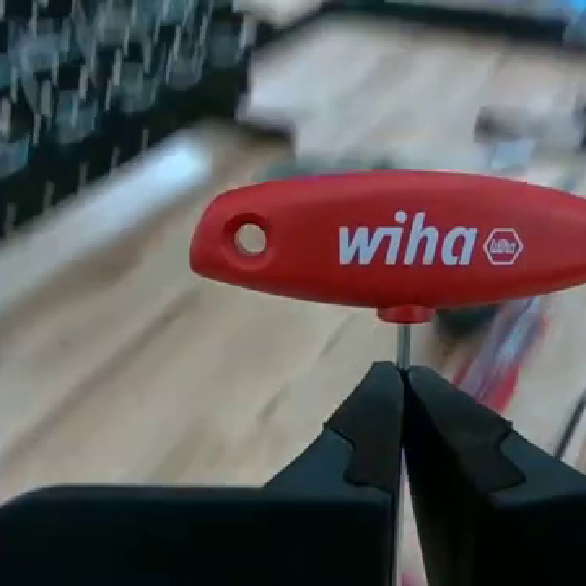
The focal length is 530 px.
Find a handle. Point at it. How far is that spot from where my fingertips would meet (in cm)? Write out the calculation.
Where the fingertips would meet: at (398, 390), depth ≈ 11.0 cm
Handle: at (404, 243), depth ≈ 9.0 cm
Forward = object depth − fingertip depth = 9.0 − 11.0 = -2.0 cm
Right of the fingertips ≈ -0.1 cm
Down from the fingertips ≈ -2.8 cm
Distance = √(forward² + right² + down²) = √((-2.0)² + (-0.1)² + (-2.8)²) = 3.4 cm
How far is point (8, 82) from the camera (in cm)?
27.4
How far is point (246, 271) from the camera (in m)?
0.09
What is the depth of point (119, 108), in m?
0.34
